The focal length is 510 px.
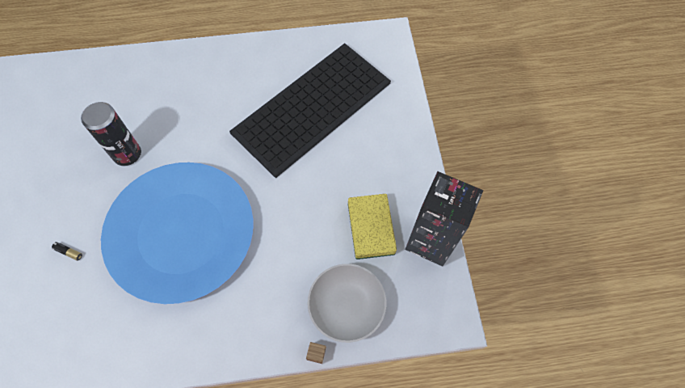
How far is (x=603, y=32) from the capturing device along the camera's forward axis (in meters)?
2.004

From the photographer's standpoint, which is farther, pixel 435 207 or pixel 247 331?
pixel 247 331

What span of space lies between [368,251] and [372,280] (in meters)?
0.048

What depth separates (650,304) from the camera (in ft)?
5.134

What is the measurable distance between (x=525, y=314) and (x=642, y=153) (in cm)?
74.3

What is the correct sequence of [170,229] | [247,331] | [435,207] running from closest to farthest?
[435,207] → [247,331] → [170,229]

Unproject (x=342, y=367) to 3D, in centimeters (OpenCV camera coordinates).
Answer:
(-0.1, 27.3, 80.7)

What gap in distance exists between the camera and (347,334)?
0.804 m

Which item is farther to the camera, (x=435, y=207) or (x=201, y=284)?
(x=201, y=284)

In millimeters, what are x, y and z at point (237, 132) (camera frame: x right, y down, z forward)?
(-196, -115, 953)

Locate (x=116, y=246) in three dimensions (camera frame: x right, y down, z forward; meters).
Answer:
(-0.377, 0.088, 0.858)

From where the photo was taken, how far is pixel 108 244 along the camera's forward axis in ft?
2.804

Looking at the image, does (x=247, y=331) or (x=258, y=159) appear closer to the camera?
(x=247, y=331)

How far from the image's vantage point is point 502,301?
1564mm

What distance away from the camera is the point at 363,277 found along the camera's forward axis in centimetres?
83.8

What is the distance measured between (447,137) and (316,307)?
112.9 cm

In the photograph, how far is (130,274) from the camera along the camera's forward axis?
2.753 feet

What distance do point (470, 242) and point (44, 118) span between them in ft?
4.001

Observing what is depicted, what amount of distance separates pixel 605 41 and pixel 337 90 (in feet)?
4.867

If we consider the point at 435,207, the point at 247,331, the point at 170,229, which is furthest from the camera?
the point at 170,229

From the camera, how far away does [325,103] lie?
3.208ft

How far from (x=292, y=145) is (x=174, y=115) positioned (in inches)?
9.62

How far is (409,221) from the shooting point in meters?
0.897
